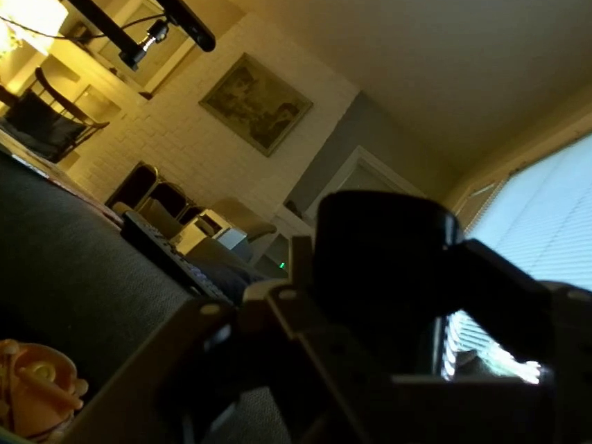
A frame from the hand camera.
- Depth of the framed painting located at <251, 100> from the viewer?
- ~4.00 m
- the framed painting located at <251, 100> how wide
- ~0.69 m
